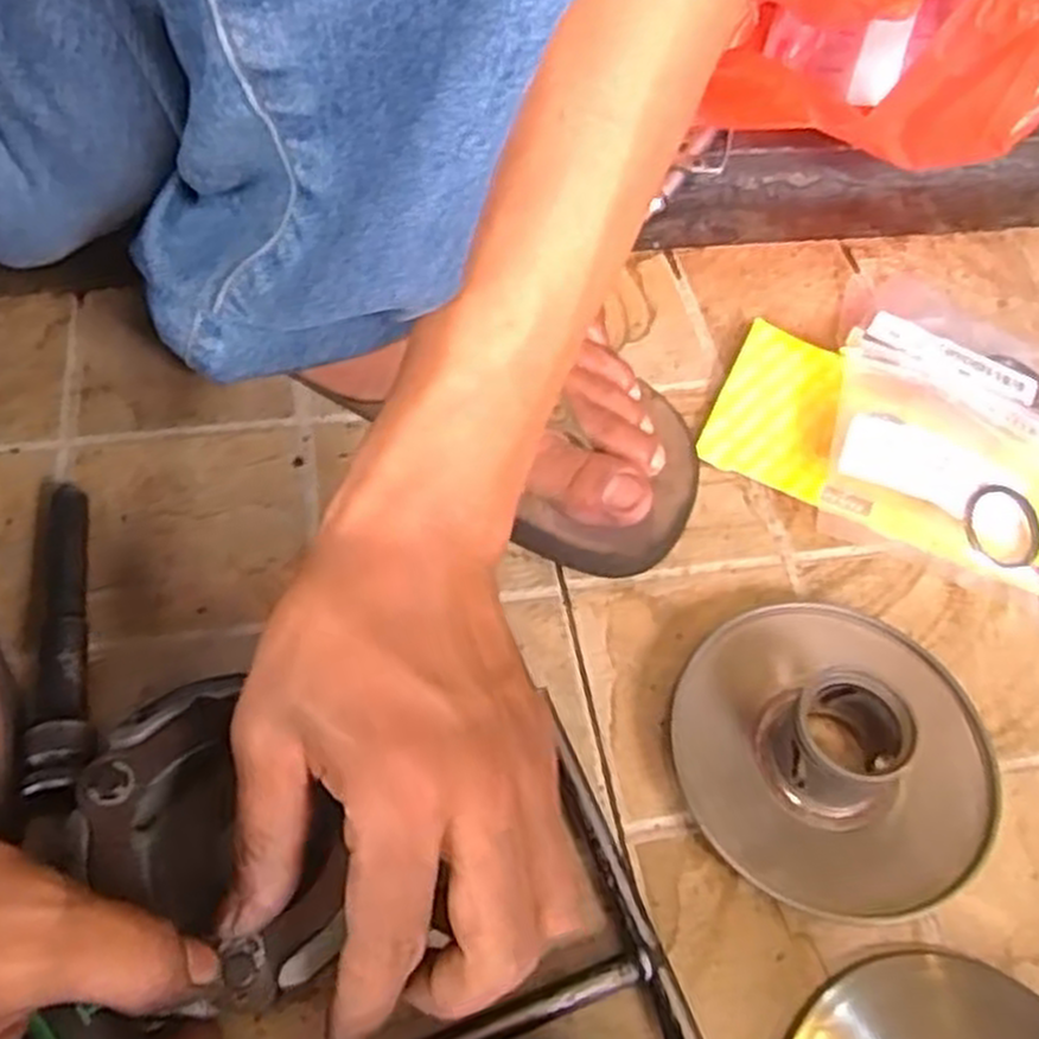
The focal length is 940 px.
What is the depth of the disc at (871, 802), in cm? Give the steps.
Edge pixels: (673, 760), (996, 762)
True size ≈ 11.7 cm
Size in pixels = √((996 - 673)² + (762 - 760)²) = 323 px
Depth = focal length × true size / size in pixels = 940 × 11.7 / 323 = 34.0 cm
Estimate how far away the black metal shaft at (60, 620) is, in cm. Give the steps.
Edge pixels: (74, 484), (55, 789)
True size ≈ 11.3 cm
Size in pixels = √((74 - 55)² + (789 - 484)²) = 306 px
Depth = focal length × true size / size in pixels = 940 × 11.3 / 306 = 34.7 cm
